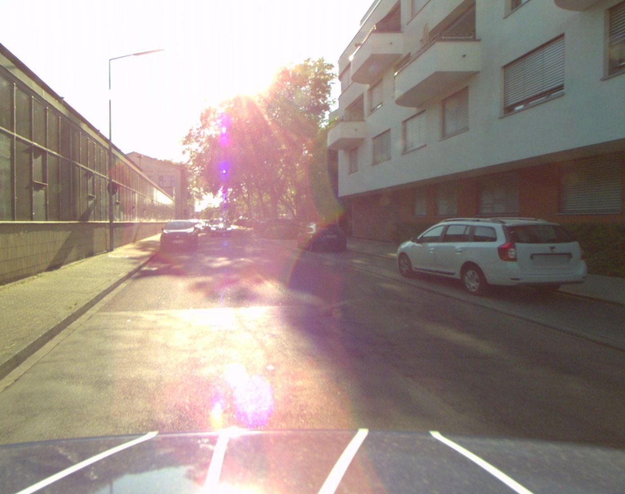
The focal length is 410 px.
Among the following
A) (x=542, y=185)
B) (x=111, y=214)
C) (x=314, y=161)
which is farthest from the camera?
(x=314, y=161)

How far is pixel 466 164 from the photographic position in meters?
15.6

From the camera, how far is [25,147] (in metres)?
8.23

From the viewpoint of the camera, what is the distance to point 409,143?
65.7ft

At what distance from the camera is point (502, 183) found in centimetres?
1651

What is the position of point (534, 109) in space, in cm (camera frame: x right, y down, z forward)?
(577, -377, 1249)

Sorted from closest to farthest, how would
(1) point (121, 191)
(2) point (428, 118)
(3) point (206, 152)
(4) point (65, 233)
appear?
(4) point (65, 233), (2) point (428, 118), (1) point (121, 191), (3) point (206, 152)

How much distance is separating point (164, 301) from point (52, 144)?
6105mm

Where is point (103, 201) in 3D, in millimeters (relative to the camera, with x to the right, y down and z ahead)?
(-8819, -1903, 15654)

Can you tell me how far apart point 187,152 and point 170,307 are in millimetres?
43682

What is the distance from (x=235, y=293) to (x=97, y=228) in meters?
9.17

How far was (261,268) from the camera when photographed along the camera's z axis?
461 inches

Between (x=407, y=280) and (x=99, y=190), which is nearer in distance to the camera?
(x=407, y=280)

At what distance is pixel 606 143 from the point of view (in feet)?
37.1

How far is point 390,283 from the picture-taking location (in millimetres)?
10057

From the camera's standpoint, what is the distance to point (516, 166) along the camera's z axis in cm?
1581

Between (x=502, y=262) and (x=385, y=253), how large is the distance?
8.57m

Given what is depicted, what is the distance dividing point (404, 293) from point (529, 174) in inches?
333

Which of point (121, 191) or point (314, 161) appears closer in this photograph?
point (121, 191)

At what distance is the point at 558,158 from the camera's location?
1390cm

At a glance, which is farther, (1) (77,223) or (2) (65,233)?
(1) (77,223)

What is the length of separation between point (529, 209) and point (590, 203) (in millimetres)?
2051

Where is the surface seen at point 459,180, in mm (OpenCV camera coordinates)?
(5830, -2866, 18848)
